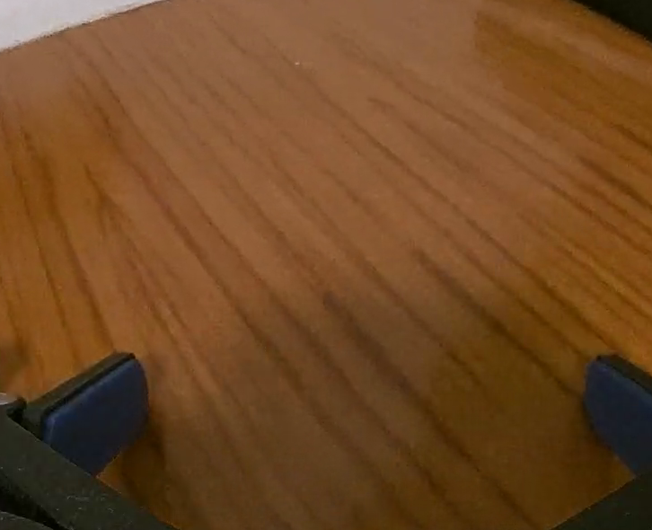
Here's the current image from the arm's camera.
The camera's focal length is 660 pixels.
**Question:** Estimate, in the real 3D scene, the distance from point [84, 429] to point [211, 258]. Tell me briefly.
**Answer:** The straight-line distance between point [84, 429] and point [211, 258] is 10.1 centimetres.

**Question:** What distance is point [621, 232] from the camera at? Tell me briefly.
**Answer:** The camera sees point [621, 232] at a depth of 20.2 centimetres.

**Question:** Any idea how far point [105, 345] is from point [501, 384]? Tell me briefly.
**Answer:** distance from point [105, 345] to point [501, 384] is roughly 10.6 centimetres

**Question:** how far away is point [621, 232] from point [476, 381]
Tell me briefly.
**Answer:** Between point [476, 381] and point [621, 232], the distance is 7.8 centimetres.

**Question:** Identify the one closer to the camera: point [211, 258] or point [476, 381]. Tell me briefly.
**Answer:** Between point [211, 258] and point [476, 381], the one closer to the camera is point [476, 381].

